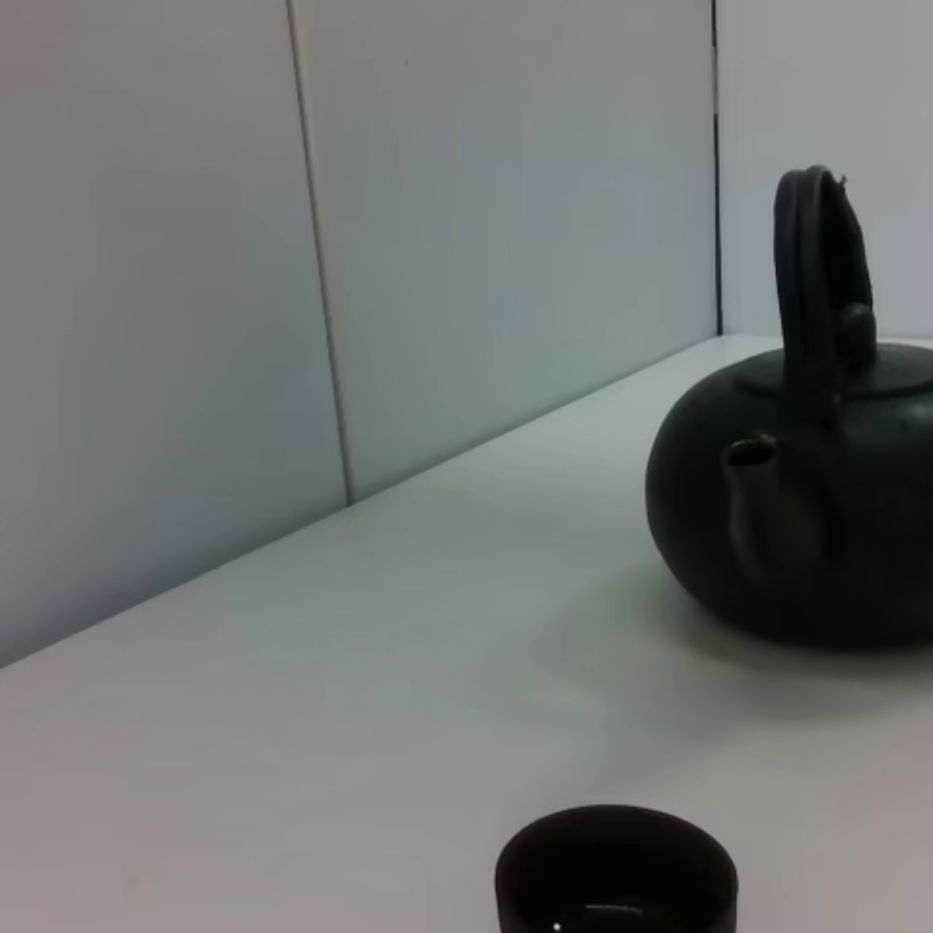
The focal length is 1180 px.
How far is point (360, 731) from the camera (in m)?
0.381
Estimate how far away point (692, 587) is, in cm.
41.4
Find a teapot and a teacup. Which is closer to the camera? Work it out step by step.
Teapot: pixel (858, 506), depth ≈ 36.2 cm
Teacup: pixel (615, 885), depth ≈ 27.8 cm
Comparison: 27.8 < 36.2
Answer: teacup
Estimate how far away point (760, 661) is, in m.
0.396
